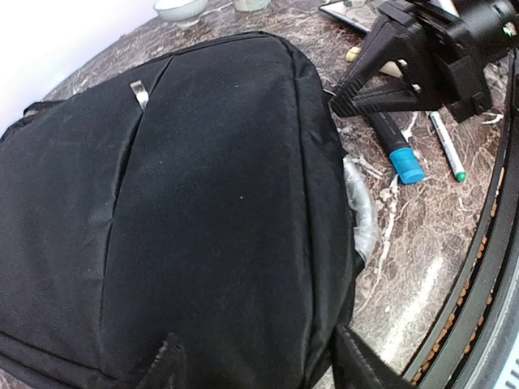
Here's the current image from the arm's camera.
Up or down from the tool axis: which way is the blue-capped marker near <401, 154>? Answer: up
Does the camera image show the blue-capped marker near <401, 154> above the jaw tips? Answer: yes
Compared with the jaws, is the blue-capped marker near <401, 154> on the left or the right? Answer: right
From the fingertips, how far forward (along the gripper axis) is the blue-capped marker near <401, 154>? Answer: 17.2cm
